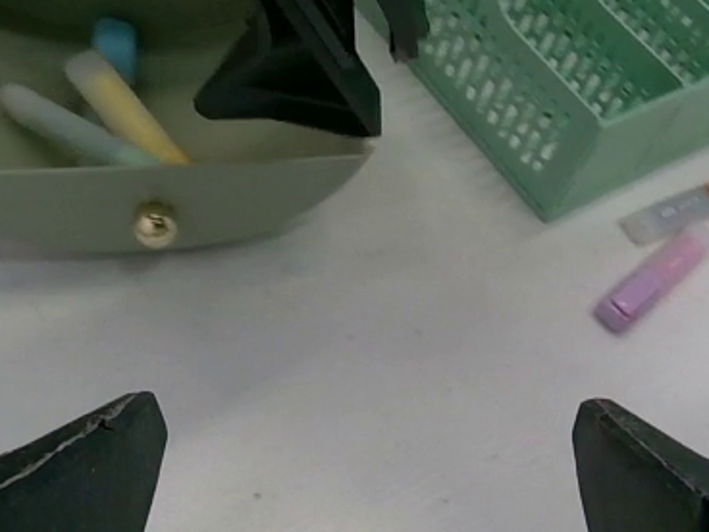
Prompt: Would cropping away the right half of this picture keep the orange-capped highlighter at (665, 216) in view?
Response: no

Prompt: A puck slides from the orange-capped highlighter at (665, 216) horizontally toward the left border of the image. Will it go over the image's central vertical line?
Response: yes

